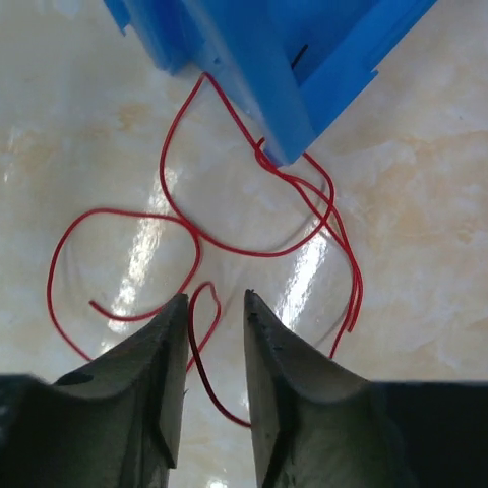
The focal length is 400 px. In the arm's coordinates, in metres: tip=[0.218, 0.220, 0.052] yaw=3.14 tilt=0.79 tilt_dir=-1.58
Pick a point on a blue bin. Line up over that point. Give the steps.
Blue bin: at (291, 88)
Going straight down, the gripper lands at: (217, 282)
Offset right in the picture ≈ 0.018 m
Offset up in the picture ≈ 0.064 m
Picture right, in the arm's axes = (cos(yaw), sin(yaw)) = (cos(3.14), sin(3.14)) = (-1.000, 0.002)
Picture up, in the arm's axes = (-sin(yaw), cos(yaw)) = (-0.002, -1.000)
Move = offset right × picture right + offset up × picture up = 0.018 × (-1.000, 0.002) + 0.064 × (-0.002, -1.000) = (-0.018, -0.064) m
New position = tip + move = (0.218, 0.220) + (-0.018, -0.064) = (0.200, 0.156) m
Length of the move = √((-0.018)² + (-0.064)²) = 0.066 m
Lined up already (within 0.02 m)? 0.066 ≥ 0.02, so no
